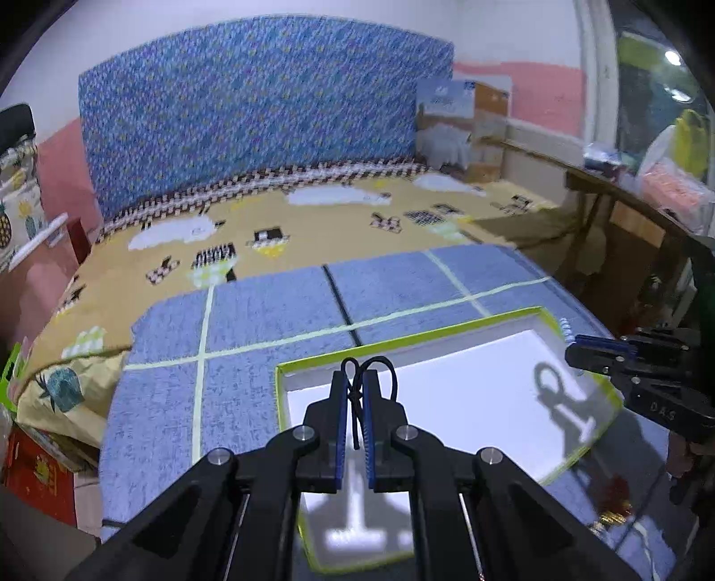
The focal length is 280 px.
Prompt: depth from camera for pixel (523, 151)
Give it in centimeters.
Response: 41.5

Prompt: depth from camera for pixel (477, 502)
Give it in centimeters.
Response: 5.2

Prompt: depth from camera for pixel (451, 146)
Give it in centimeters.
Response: 109.6

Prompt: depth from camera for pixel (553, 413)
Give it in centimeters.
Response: 18.8

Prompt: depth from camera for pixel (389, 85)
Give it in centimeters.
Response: 106.4

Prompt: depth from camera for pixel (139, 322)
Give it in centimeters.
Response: 27.8

